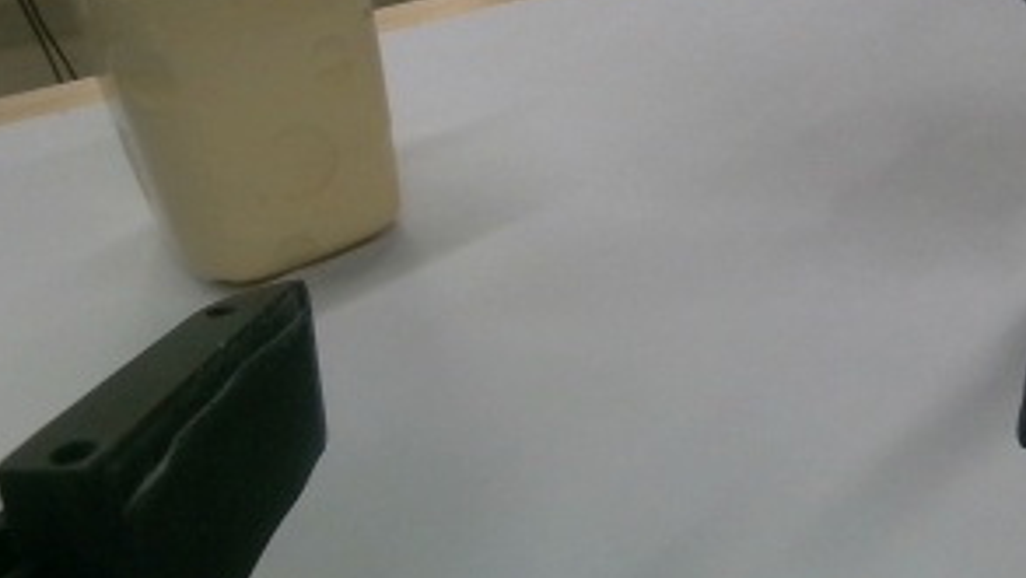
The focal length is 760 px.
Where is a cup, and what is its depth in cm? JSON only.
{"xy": [232, 40], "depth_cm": 22.4}
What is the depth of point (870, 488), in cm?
21.0
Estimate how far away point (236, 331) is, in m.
0.079
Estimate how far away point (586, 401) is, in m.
0.234
